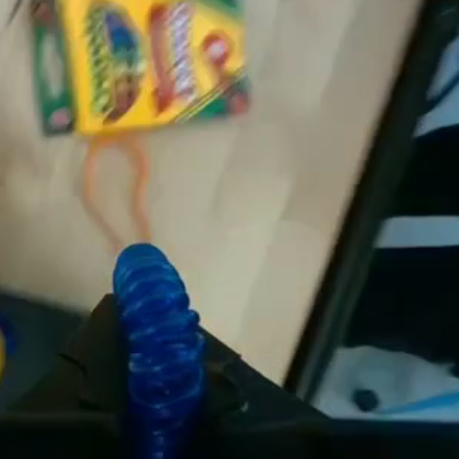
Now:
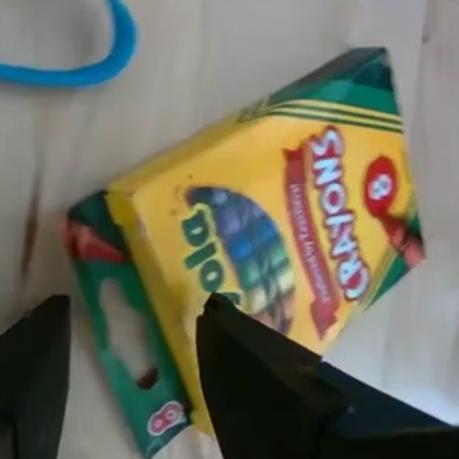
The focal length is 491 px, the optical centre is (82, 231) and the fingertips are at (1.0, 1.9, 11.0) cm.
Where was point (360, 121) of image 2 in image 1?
[210, 9]
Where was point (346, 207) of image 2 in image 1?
[187, 49]
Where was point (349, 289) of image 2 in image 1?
[180, 95]
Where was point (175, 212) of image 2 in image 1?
[83, 6]
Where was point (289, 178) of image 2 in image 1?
[152, 18]
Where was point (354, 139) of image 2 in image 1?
[202, 13]
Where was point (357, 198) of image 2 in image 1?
[196, 48]
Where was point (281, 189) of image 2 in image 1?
[147, 21]
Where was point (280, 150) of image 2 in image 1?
[149, 1]
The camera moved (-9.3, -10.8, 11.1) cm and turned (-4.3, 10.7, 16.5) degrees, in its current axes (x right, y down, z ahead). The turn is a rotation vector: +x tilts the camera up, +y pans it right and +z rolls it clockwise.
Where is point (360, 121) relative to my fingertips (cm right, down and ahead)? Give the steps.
In image 1: (210, 9)
Lens distortion: small
Without the rotation = (210, 9) rotated by (4.3, -10.7, -16.5) degrees = (46, -47)
Disparity in x = 46 - 360 = -314 px
Pixels from centre = 46 - 82 = -36 px
Depth = (focal length * move right - pixels from centre * move ahead) / disparity = (491 * (-9.3) - (-36) * 11.1) / (-314) = (-4566.3 - (-399.6)) / (-314) = -4166.7 / (-314) = 13.3 cm
Right of the camera = (x - centre x) * depth / focal length = (360 - 82) * 13.3 / 491 = 7.5 cm
Down from the camera = (y - centre y) * depth / focal length = (121 - 231) * 13.3 / 491 = -3.0 cm
From the fingertips = (right, down, depth) - fingertips = (7.5, -3.0, 13.3) - (1.0, 1.9, 11.0) = (6.5, -4.9, 2.3) cm
Between the fingers? no
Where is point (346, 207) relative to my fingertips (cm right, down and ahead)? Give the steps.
In image 1: (187, 49)
Lens distortion: small
Without the rotation = (187, 49) rotated by (4.3, -10.7, -16.5) degrees = (35, -1)
Disparity in x = 35 - 346 = -311 px
Pixels from centre = 35 - 82 = -47 px
Depth = (focal length * move right - pixels from centre * move ahead) / disparity = (491 * (-9.3) - (-47) * 11.1) / (-311) = (-4566.3 - (-521.7)) / (-311) = -4044.6 / (-311) = 13.0 cm
Right of the camera = (x - centre x) * depth / focal length = (346 - 82) * 13.0 / 491 = 7.0 cm
Down from the camera = (y - centre y) * depth / focal length = (207 - 231) * 13.0 / 491 = -0.6 cm
From the fingertips = (right, down, depth) - fingertips = (7.0, -0.6, 13.0) - (1.0, 1.9, 11.0) = (6.0, -2.5, 2.0) cm
Between the fingers? no
